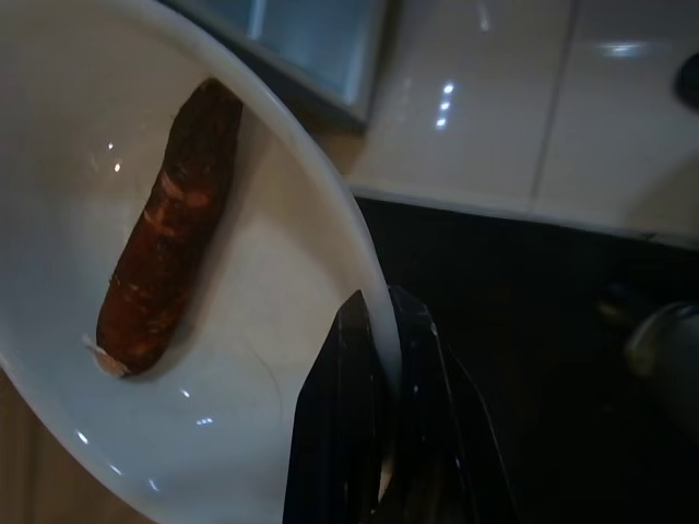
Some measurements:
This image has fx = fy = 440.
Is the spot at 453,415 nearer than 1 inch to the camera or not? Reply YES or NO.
NO

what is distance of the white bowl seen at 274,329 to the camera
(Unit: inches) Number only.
5.3

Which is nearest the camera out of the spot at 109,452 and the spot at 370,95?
spot at 109,452

